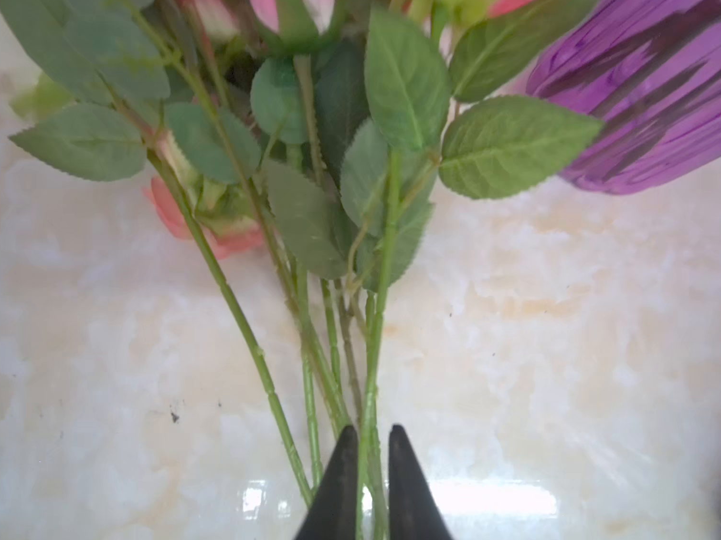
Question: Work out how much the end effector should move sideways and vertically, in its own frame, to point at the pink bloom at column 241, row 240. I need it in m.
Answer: It's 0.067 m left and 0.020 m up.

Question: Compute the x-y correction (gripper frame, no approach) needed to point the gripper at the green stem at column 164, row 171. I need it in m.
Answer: The gripper should go 0.093 m left and 0.056 m up.

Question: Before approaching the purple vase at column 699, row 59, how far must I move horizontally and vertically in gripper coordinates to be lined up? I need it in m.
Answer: It's 0.125 m right and 0.097 m up.

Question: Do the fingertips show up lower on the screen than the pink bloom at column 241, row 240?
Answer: Yes.

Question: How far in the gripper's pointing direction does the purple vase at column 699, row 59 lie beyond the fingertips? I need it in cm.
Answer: 7.6 cm forward.

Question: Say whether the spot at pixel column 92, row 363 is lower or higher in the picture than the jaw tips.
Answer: The spot at pixel column 92, row 363 is higher in the picture.

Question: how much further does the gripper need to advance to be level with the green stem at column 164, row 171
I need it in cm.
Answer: 8.9 cm from the fingertips.

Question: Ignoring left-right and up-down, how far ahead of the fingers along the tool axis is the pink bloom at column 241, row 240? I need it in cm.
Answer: Something like 9.7 cm.

